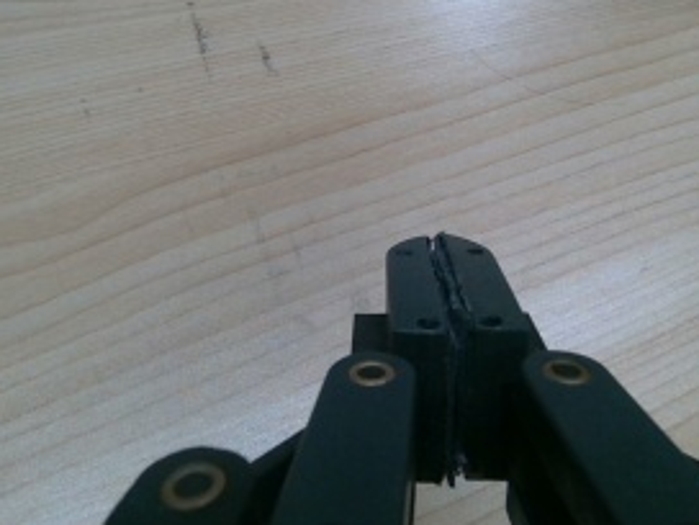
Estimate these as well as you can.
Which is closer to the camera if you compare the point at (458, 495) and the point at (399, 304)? The point at (399, 304) is closest.
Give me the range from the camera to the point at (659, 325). 15.2 cm or so.
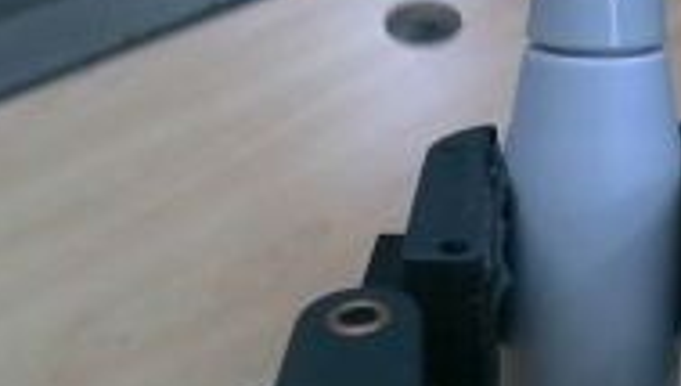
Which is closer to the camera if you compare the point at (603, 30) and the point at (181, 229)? The point at (603, 30) is closest.
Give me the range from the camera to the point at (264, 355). 34.5 cm or so.
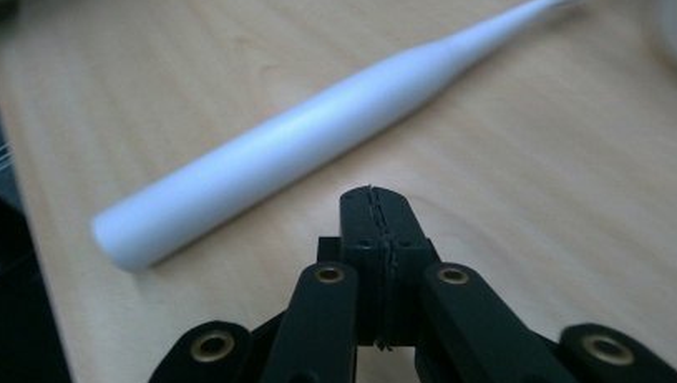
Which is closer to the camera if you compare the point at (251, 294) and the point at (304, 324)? The point at (304, 324) is closest.
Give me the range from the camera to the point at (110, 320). 12.8 cm or so.
